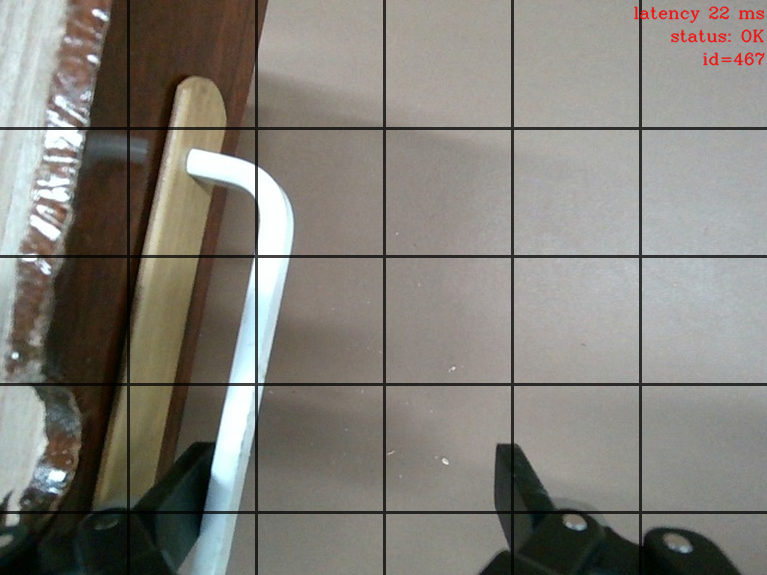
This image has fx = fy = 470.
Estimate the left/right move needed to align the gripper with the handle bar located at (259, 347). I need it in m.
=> Roughly 0.025 meters left for the handle bar located at (259, 347).
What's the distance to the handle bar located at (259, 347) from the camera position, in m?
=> 0.129 meters.
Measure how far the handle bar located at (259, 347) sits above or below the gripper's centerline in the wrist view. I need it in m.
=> Go 0.050 meters up.
